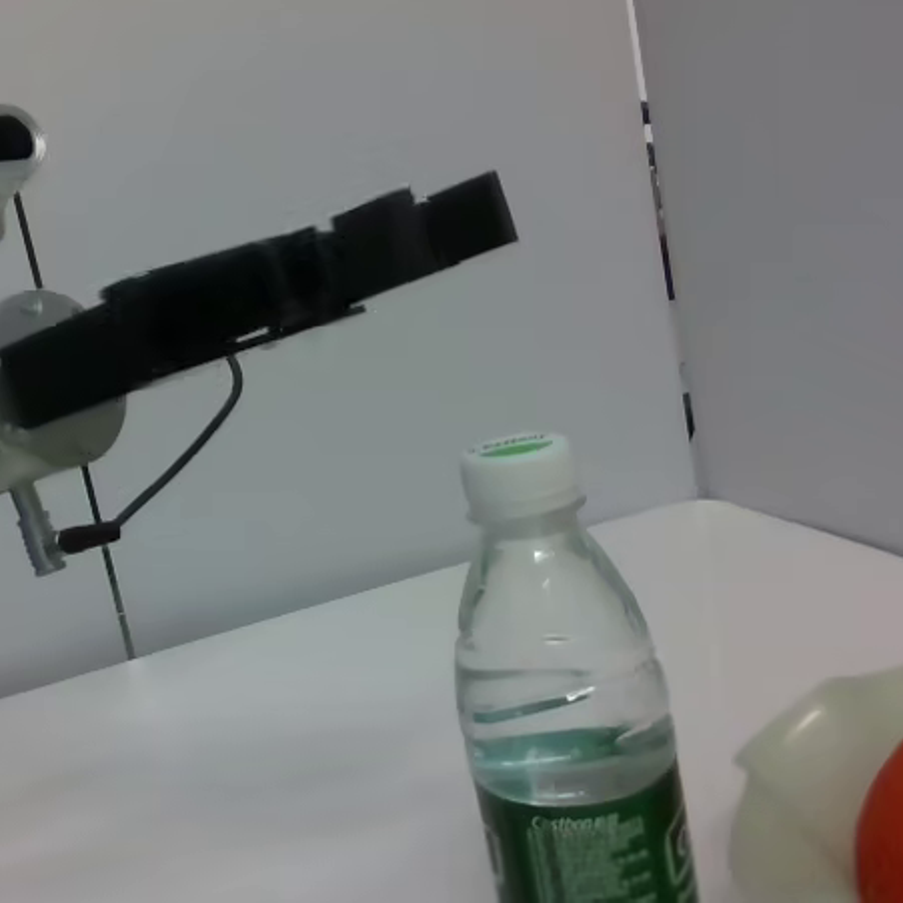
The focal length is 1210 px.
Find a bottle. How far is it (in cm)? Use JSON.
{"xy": [563, 691], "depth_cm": 33.5}
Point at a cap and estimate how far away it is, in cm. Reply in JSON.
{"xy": [517, 477], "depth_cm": 32.9}
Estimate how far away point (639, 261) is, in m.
0.801
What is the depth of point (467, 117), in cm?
76.2
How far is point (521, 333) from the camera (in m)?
0.793
